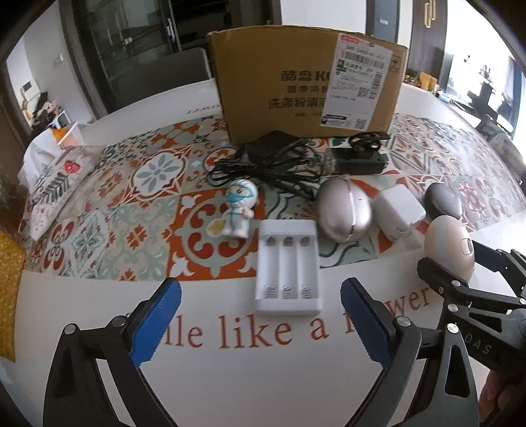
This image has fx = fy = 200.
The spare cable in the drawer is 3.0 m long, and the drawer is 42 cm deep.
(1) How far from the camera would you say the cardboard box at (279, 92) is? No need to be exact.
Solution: 0.19 m
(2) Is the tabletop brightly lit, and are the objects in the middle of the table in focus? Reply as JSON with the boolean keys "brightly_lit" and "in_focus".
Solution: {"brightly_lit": true, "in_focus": true}
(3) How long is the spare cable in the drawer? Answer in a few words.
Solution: 3.0 m long
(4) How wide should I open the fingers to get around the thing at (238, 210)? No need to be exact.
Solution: 0.02 m
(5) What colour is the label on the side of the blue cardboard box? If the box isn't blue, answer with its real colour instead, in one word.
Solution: Brown
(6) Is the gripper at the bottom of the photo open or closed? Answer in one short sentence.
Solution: The gripper is open, with a gap between its two black fingers.
